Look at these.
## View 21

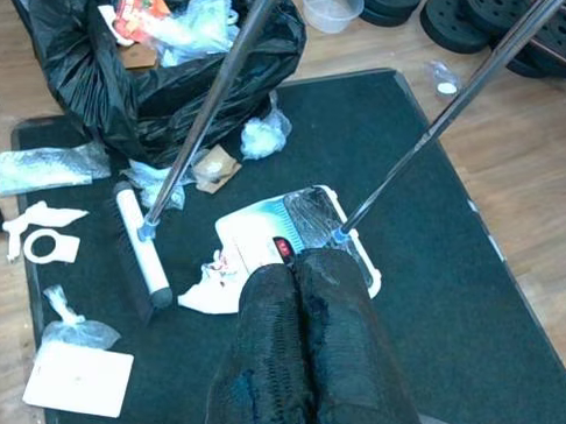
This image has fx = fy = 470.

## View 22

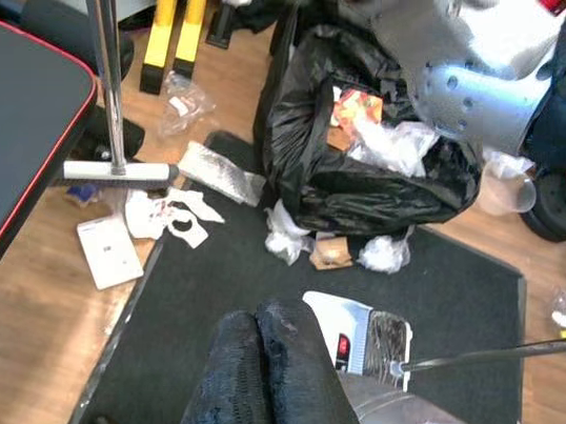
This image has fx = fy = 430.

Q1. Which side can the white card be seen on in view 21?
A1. left

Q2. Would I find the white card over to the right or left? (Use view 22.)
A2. left

